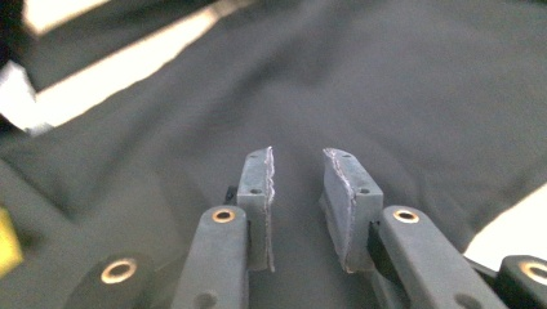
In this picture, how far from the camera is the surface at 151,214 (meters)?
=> ~0.124 meters.
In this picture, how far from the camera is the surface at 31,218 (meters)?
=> ~0.130 meters.
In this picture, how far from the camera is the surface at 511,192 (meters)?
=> ~0.112 meters.
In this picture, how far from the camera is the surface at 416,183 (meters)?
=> ~0.105 meters.
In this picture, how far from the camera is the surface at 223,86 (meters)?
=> ~0.165 meters.
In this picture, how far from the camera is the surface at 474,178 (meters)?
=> ~0.118 meters.
